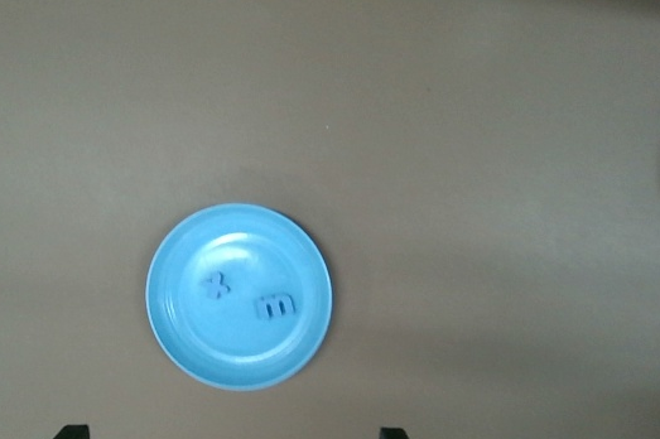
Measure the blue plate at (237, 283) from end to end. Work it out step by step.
Physical size: about 19.9 cm
Opposite edges: (239, 204), (239, 389)
Size in pixels = 389 - 204 = 185 px
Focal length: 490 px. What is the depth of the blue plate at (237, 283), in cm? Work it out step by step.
Distance = focal length * physical size / size in pixels = 490 * 19.9 / 185 = 52.7 cm
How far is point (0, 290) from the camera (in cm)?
57.3
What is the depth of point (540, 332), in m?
0.519
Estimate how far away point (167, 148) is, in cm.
53.8
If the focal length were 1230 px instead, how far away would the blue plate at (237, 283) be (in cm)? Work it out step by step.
Distance = focal length * physical size / size in pixels = 1230 * 19.9 / 185 = 132.3 cm
